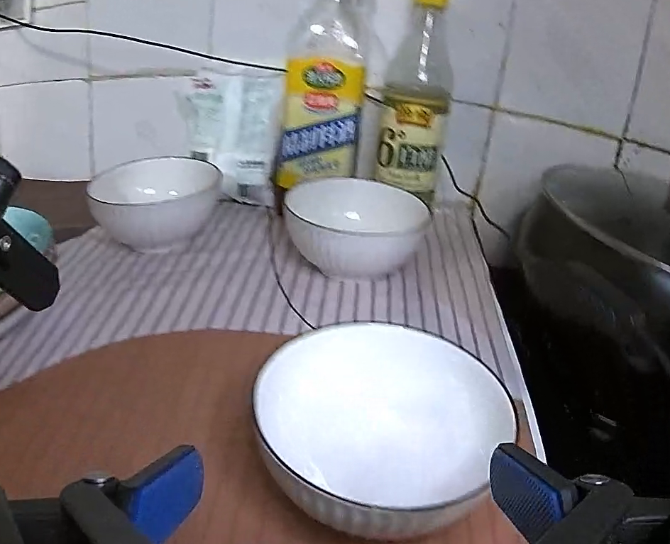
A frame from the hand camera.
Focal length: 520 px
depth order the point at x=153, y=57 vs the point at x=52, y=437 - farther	point at x=153, y=57
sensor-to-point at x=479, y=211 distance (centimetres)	58
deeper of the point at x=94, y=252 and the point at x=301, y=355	point at x=94, y=252
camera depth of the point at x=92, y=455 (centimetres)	25
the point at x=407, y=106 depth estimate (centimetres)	47
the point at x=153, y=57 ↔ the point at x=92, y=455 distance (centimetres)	45
